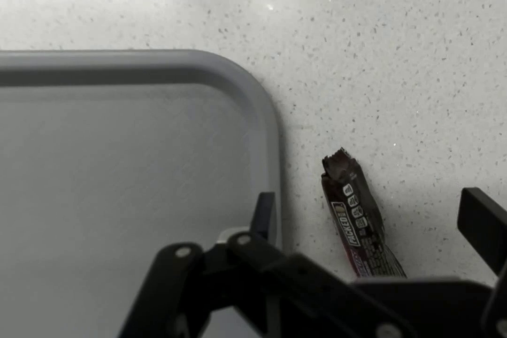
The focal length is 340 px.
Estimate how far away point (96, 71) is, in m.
0.211
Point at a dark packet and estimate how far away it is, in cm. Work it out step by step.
Position in the image: (351, 202)
Opposite edges: (337, 227), (378, 210)
Size in the image = sqrt((378 - 337)**2 + (227 - 210)**2) = 44 px
Actual size ~ 3.2 cm
Distance from the camera = focal length * actual size / size in the image = 340 * 3.2 / 44 = 24.7 cm
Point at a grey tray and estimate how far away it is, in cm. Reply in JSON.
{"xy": [141, 157], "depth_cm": 23.5}
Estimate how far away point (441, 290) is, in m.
0.089
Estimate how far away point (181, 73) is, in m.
0.221
